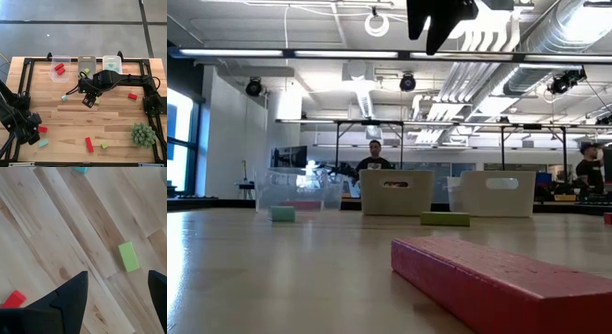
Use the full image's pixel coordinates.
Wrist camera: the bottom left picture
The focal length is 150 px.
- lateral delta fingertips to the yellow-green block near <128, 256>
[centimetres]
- right: 4 centimetres
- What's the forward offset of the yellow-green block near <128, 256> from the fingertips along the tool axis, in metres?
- roughly 0.20 metres
